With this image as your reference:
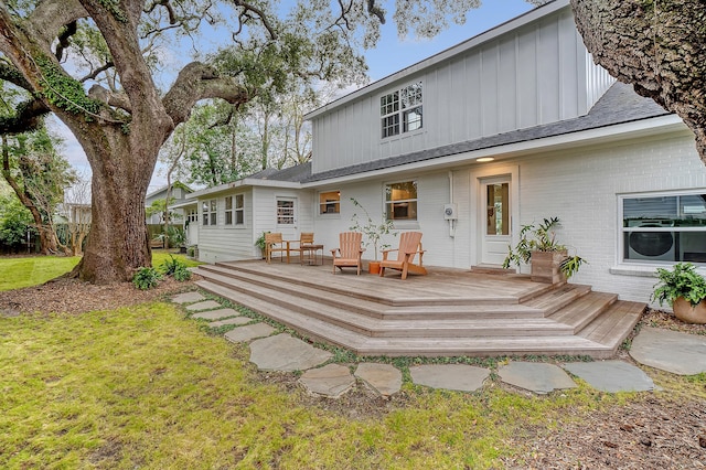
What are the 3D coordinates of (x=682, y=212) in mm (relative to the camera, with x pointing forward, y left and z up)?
(4730, -5045, 346)

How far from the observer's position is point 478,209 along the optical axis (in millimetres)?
6777

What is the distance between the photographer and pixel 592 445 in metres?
2.02

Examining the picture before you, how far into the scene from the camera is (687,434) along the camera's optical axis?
2107mm

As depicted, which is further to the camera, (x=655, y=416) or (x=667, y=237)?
(x=667, y=237)

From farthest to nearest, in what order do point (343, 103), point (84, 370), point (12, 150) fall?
point (12, 150) > point (343, 103) > point (84, 370)

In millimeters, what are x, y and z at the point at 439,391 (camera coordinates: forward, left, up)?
(2693, -755, -1362)

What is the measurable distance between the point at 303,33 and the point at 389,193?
587 cm

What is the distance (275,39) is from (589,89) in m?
8.23

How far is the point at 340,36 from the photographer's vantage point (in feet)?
32.8

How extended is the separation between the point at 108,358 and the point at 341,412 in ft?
9.46

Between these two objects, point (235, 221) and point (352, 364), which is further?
point (235, 221)

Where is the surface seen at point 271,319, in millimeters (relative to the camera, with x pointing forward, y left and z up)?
(4750, 1247, -1298)

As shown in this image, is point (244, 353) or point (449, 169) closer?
point (244, 353)

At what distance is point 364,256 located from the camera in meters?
9.10

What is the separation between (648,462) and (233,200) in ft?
36.9

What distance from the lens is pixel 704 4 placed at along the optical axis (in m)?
1.18

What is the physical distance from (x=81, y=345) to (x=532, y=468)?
16.1 ft

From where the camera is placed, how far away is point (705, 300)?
421cm

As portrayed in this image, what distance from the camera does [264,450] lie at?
2.01 m

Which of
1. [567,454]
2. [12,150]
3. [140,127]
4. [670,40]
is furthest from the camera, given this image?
[12,150]

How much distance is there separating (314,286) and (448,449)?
3.81m

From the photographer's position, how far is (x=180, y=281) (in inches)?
296
